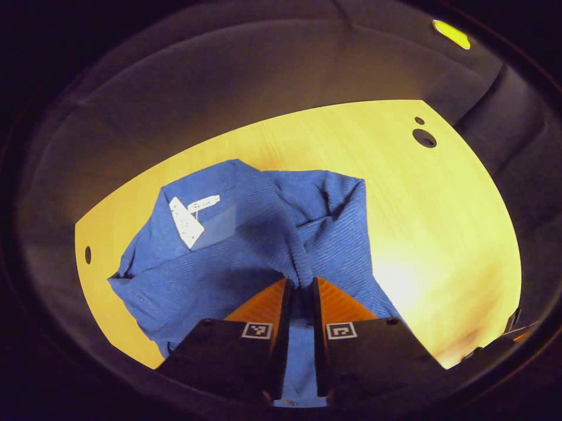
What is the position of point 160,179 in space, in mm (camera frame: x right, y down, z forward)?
(-221, -66, 288)

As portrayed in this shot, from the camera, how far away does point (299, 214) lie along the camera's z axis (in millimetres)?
223

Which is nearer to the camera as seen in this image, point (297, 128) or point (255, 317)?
point (255, 317)

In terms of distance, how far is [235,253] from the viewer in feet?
0.706

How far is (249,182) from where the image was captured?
0.241 meters

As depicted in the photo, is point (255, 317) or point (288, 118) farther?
point (288, 118)

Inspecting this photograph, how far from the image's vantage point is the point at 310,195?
0.227 m

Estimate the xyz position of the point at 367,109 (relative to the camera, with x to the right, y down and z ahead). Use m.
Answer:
(0.164, -0.231, 0.289)

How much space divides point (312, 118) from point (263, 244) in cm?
25.1

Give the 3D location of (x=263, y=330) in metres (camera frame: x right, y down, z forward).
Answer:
(-0.011, 0.067, 0.074)

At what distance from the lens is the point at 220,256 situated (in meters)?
0.218

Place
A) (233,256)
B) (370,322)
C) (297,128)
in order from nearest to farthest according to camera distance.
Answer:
1. (370,322)
2. (233,256)
3. (297,128)

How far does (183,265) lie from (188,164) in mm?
187

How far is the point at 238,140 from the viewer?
288 mm

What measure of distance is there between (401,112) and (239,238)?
1.354 ft

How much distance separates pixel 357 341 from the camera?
0.191 ft

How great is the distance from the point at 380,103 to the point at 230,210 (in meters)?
0.377

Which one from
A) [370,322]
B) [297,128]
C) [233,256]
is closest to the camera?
[370,322]

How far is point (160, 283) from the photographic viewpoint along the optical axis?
210 mm

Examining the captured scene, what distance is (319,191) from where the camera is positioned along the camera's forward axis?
0.739ft

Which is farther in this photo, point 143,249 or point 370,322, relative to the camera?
point 143,249

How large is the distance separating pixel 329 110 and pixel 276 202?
9.01 inches

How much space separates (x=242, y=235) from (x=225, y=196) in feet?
0.216
